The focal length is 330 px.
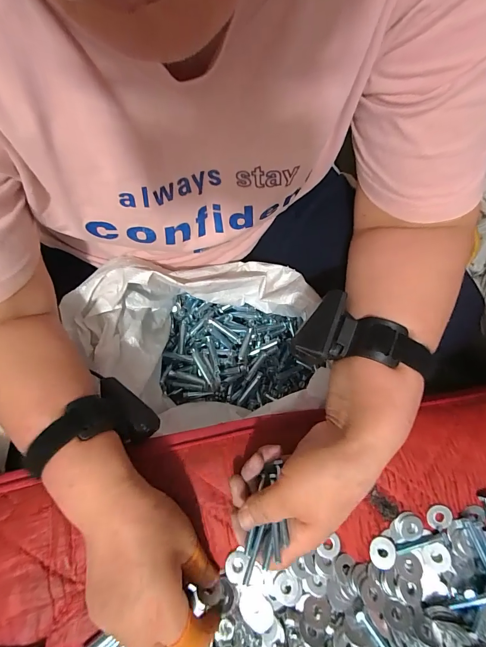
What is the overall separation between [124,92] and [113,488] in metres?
0.27

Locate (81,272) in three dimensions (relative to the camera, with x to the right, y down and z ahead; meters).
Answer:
(-0.232, -0.074, 0.467)

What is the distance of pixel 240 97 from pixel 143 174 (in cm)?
8.3

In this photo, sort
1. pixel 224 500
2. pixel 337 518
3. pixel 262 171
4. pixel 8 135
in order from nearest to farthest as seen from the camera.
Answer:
pixel 8 135
pixel 337 518
pixel 262 171
pixel 224 500

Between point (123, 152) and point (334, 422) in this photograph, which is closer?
point (123, 152)

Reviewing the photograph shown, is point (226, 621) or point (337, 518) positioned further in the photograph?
point (226, 621)

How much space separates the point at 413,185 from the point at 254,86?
0.449 ft

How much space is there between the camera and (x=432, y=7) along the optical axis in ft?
0.57

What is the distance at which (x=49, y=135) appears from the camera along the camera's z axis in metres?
0.19

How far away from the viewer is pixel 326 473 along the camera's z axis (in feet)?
0.75

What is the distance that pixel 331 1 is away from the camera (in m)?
0.17

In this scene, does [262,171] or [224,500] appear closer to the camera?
[262,171]

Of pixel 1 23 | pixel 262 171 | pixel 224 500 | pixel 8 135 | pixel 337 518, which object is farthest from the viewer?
pixel 224 500

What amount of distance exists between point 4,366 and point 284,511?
24.7 centimetres

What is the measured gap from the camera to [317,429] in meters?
0.28

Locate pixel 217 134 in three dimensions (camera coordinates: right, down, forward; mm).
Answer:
(-19, -137, 234)

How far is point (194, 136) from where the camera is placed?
23.3cm

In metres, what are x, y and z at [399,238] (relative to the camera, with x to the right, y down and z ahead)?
(0.131, -0.072, 0.275)

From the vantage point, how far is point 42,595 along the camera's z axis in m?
0.27

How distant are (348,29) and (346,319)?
192 millimetres

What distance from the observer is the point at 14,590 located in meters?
0.26

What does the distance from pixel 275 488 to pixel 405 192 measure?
247mm

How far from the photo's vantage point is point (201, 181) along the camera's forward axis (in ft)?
0.88
